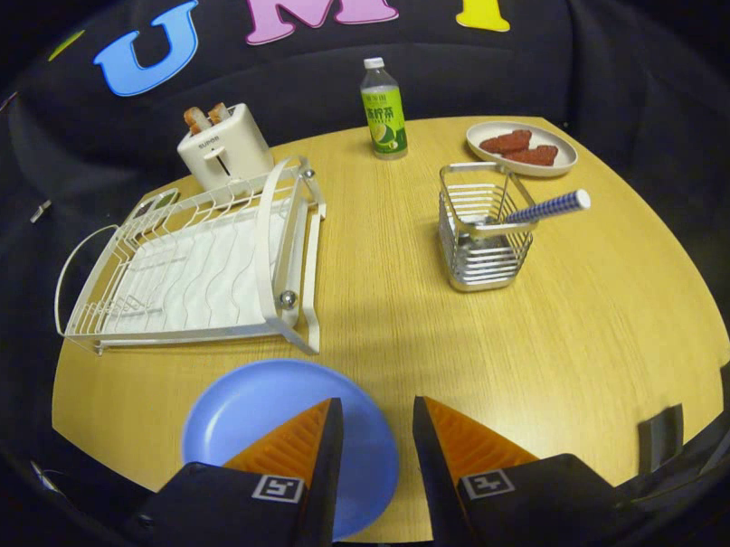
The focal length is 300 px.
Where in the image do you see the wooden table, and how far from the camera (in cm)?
[515, 355], 22.9 cm

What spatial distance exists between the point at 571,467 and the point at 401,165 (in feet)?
1.613

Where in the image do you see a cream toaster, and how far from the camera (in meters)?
(225, 147), 0.384 meters

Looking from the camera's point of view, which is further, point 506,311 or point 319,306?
point 319,306

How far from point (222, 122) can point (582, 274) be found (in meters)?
0.553

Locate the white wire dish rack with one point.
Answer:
(198,265)

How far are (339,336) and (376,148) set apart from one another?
365 millimetres

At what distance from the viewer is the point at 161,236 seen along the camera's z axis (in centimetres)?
45.5

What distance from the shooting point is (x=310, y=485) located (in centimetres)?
6.6

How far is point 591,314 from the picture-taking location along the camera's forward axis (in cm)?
23.3

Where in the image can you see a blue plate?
(262,419)

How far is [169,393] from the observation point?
0.262 m

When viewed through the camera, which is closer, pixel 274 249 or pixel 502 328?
pixel 502 328

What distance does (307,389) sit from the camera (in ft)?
0.755

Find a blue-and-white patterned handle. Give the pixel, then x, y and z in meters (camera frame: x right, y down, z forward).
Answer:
(546, 209), at (0.130, -0.055, 0.180)

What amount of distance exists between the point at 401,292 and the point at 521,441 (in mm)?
202

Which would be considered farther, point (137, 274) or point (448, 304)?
point (137, 274)

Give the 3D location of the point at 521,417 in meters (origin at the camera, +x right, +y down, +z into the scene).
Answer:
(0.128, 0.135, 0.192)

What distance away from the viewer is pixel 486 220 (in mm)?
320

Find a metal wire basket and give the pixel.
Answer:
(482, 238)

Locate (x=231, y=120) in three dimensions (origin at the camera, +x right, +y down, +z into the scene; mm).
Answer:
(-210, -274, 369)

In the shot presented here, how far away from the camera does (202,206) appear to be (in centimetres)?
49.6

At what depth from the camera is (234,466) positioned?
0.235ft
